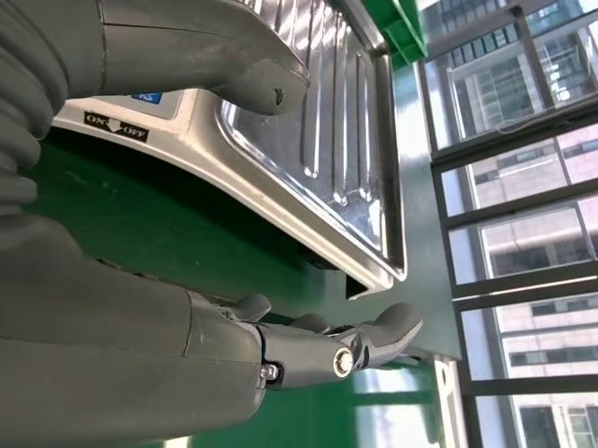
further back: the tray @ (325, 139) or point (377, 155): point (377, 155)
